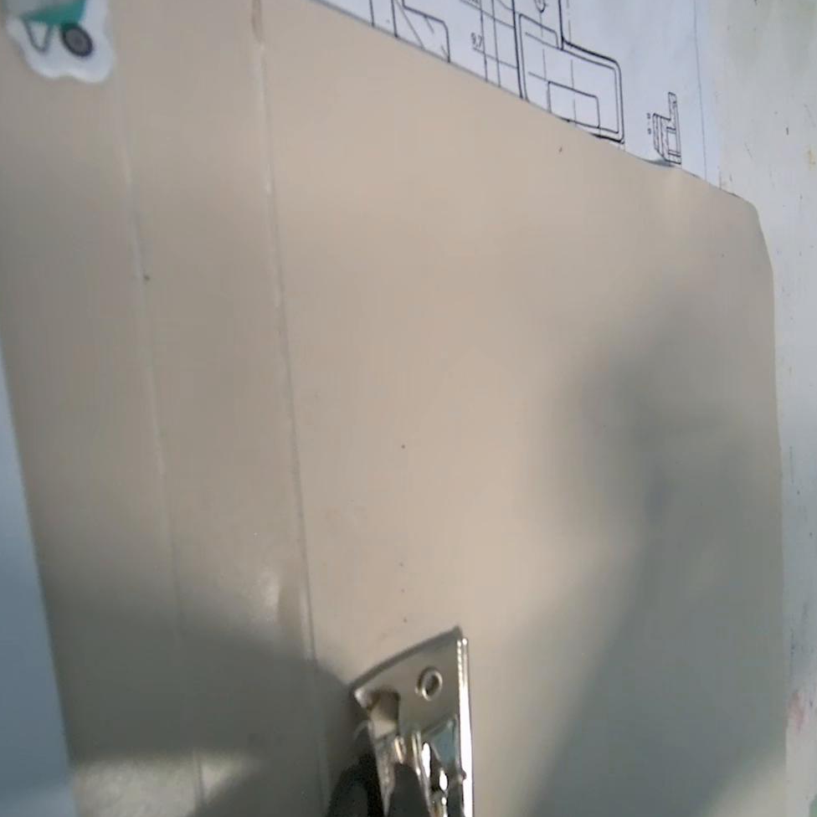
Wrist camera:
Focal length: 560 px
[request] If I tell someone to run a cable straight from the camera to one object, which needs less cable, the metal clip seen at <439, 700> or the small wheelbarrow sticker seen at <56, 22>? Answer in JSON.
[reply] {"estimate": "the small wheelbarrow sticker"}
[request] Is it correct to say that the small wheelbarrow sticker seen at <56, 22> sits nearer to the camera than the beige folder seen at <459, 352>? Answer in JSON.
[reply] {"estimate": "yes"}
[request] Measuring sideways from the small wheelbarrow sticker seen at <56, 22>, which edge of the frame, left or right, could a ruler reach only in the longest distance? Answer in JSON.
[reply] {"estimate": "right"}
[request] In a NumPy image array indexed as img[row, col] with row 0 at the top, is the row index of the small wheelbarrow sticker seen at <56, 22> larger than that of the metal clip seen at <439, 700>? Answer in JSON.
[reply] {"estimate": "no"}
[request] If a plate must go to the right of both the small wheelbarrow sticker seen at <56, 22> and the metal clip seen at <439, 700> in the image, which one must it go beside, the metal clip seen at <439, 700> or the small wheelbarrow sticker seen at <56, 22>? Answer in JSON.
[reply] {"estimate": "the metal clip"}
